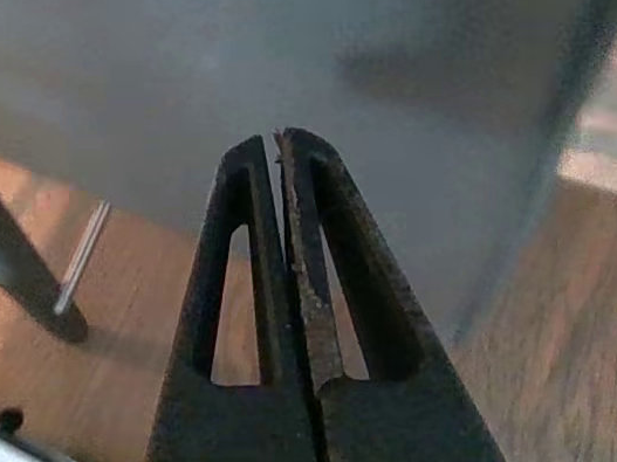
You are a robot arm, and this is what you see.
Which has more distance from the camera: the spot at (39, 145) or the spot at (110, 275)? spot at (110, 275)
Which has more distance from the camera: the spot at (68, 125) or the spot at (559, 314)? spot at (559, 314)
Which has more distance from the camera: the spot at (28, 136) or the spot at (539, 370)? spot at (539, 370)
